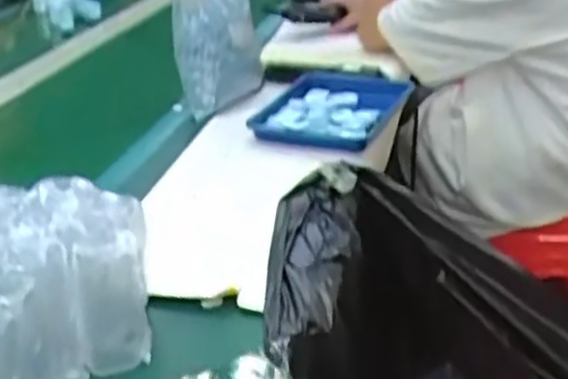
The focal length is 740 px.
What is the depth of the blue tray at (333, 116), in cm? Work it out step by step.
Edge pixels: (246, 123), (411, 85)
True size ~ 22.3 cm
Size in the image = sqrt((411 - 246)**2 + (123 - 85)**2) = 169 px
Distance = focal length * true size / size in the image = 740 * 22.3 / 169 = 97.6 cm
